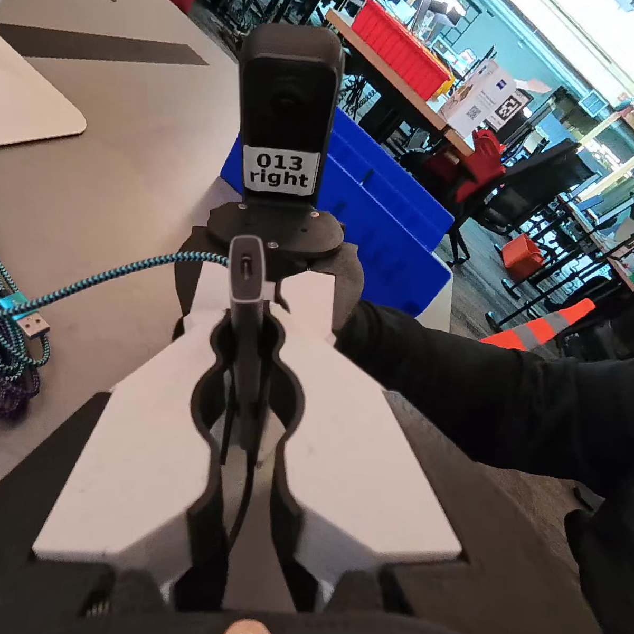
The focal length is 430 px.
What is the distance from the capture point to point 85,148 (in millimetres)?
373

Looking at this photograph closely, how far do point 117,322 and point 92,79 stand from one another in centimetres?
33.2

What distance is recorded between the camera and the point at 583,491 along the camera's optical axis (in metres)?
2.682

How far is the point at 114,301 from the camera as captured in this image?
0.289 m

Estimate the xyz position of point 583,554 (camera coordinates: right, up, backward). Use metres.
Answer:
(0.207, -0.192, -0.364)

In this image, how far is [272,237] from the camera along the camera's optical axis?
223 mm

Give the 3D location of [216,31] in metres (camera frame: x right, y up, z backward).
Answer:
(-0.841, 2.252, -3.513)

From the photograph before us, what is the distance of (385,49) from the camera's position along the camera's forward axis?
1.732 meters

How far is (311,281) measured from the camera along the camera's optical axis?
20.6 cm

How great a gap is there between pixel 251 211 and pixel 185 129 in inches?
13.97

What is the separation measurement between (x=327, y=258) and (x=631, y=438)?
33.0 cm

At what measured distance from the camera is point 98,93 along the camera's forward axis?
44.4 cm

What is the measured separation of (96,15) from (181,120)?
198 mm

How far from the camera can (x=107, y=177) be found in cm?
36.9

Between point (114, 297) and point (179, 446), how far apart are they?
0.820 feet

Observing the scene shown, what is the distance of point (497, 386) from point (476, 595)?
1.219 ft

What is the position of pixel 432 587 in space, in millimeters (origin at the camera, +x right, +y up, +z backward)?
(15, -38, -59)

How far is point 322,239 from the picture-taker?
0.752ft
